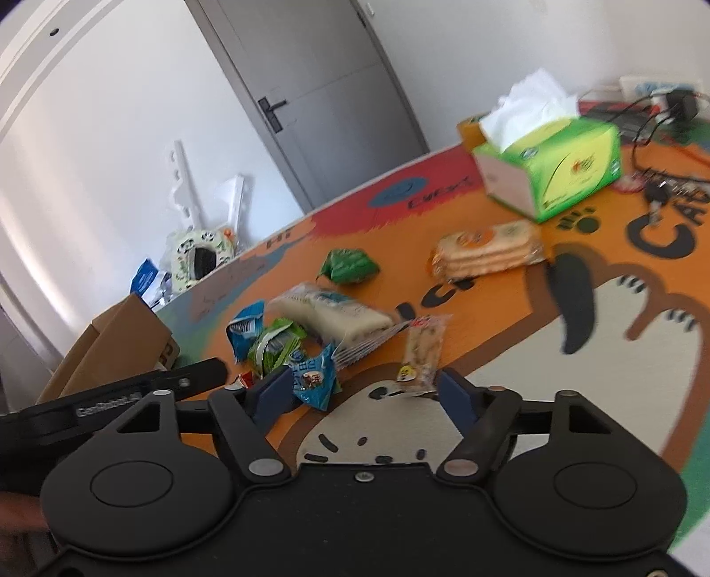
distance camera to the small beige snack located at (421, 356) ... 20.4 centimeters.
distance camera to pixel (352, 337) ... 22.0 centimeters.
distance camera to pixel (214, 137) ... 163.6 centimeters.
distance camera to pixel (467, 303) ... 23.4 centimeters.
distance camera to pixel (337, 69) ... 159.7 centimeters.
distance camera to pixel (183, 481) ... 4.7 centimeters.
